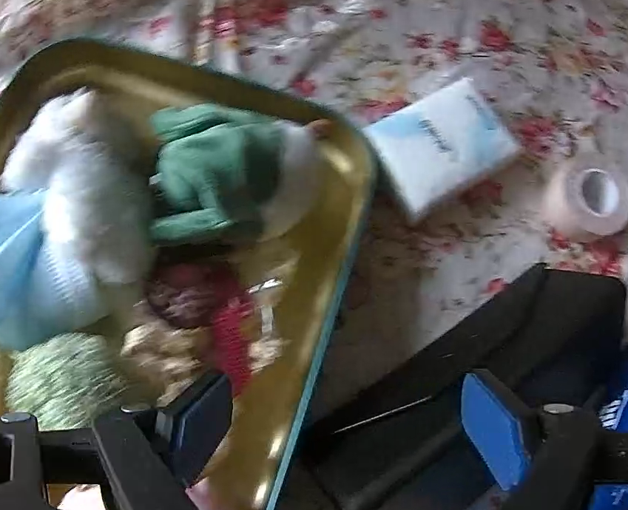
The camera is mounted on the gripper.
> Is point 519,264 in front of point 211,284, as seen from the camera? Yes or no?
No
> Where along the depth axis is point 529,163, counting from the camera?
Approx. 29.7 centimeters
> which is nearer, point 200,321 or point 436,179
Point 200,321
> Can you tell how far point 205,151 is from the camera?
Approx. 21.4 centimeters
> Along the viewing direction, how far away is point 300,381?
Approx. 22.6 centimeters
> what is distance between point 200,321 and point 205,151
Approx. 6.8 centimeters
